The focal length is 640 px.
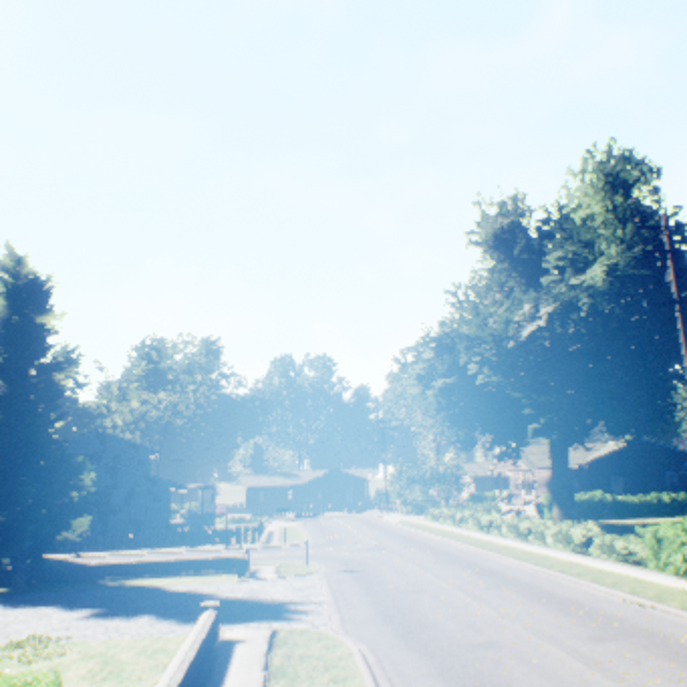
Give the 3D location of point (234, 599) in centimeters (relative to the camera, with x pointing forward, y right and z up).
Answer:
(2257, -396, -925)

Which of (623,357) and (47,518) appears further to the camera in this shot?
(623,357)

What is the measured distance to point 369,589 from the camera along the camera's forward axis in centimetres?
2356

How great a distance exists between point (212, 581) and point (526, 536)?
19379 mm

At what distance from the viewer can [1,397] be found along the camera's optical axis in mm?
27830

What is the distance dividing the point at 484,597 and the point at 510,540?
61.7 ft

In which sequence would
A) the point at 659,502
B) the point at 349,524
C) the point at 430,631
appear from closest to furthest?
the point at 430,631, the point at 659,502, the point at 349,524

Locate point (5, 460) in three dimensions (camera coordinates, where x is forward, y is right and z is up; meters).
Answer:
(28.77, -15.80, -5.52)

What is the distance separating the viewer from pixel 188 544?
4482 centimetres

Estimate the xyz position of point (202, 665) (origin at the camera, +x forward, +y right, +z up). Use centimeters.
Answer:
(1321, -301, -686)

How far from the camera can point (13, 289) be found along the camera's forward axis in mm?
29485

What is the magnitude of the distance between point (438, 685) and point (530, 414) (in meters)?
32.3

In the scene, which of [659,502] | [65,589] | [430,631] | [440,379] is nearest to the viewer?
[430,631]

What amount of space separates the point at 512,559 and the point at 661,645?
1594 cm

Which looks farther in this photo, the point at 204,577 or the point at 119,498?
the point at 119,498

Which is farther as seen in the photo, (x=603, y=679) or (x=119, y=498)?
(x=119, y=498)

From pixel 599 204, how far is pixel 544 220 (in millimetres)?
4648

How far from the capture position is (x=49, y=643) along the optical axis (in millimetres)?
16654

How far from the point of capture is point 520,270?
42.5 meters

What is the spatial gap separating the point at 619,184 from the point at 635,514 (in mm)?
30170

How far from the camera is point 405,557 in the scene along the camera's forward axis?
33450 mm

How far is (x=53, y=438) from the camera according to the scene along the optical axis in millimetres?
29553

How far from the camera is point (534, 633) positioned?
16.0 metres
